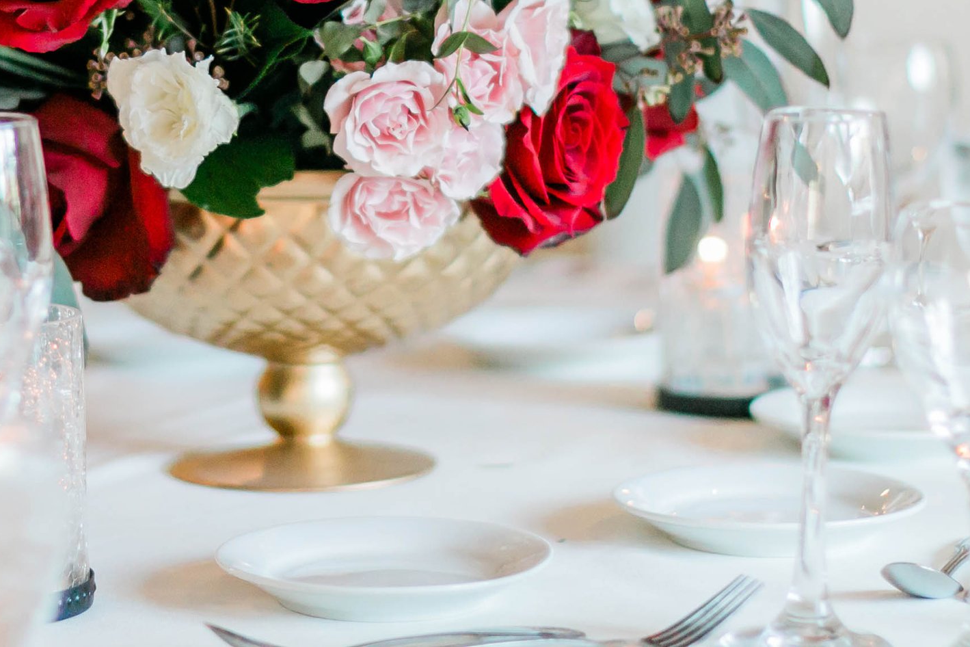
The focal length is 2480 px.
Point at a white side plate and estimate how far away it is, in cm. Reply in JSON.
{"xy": [384, 565], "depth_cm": 108.4}
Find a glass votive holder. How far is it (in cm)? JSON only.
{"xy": [63, 436], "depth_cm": 106.4}
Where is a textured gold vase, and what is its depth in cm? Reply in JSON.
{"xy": [307, 326], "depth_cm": 127.3}
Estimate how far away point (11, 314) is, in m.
0.959
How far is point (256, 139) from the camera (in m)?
1.202
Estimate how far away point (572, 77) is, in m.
1.201
